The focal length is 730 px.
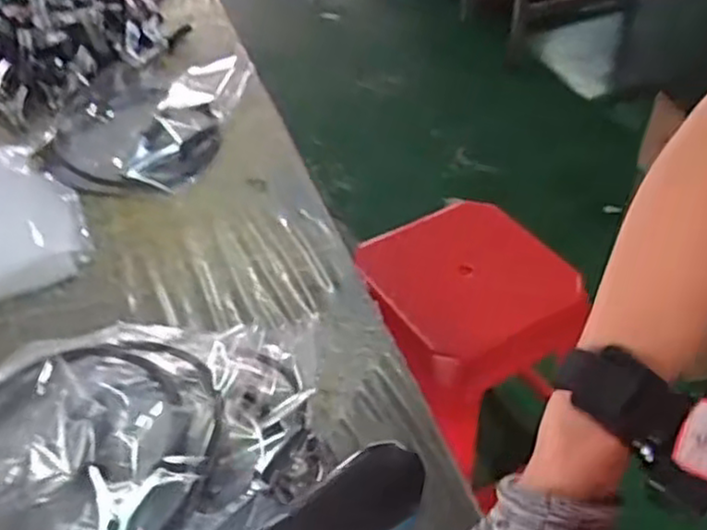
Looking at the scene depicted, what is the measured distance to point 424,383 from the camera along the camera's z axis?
1.026m

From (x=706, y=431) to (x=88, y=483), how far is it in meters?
0.448

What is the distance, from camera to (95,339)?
707 mm

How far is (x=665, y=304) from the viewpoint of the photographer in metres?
0.348

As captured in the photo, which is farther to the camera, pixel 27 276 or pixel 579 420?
pixel 27 276

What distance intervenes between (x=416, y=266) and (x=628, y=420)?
779 millimetres

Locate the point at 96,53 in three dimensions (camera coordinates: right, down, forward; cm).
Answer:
(-39.1, -32.1, 114.9)

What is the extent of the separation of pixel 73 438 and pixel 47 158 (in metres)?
0.518

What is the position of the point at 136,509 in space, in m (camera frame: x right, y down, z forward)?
(-0.163, 0.183, 0.542)

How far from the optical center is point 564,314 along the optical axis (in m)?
1.096

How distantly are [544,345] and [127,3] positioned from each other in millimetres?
909

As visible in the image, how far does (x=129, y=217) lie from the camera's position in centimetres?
92.0

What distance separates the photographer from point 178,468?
57.2 cm

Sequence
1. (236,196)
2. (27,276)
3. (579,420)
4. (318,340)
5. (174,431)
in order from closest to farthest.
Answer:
(579,420) < (174,431) < (318,340) < (27,276) < (236,196)

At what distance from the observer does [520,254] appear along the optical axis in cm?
116.3

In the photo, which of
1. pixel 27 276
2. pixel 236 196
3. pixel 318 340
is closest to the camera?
pixel 318 340

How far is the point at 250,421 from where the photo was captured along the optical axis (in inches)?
25.43

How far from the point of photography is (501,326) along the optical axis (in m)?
1.076

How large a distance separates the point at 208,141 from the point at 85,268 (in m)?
0.267

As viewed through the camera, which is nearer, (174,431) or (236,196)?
(174,431)

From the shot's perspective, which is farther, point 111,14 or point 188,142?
point 111,14

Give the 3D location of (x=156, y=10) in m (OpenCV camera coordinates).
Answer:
(-0.345, -0.445, 1.325)

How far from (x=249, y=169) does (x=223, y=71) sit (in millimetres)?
190
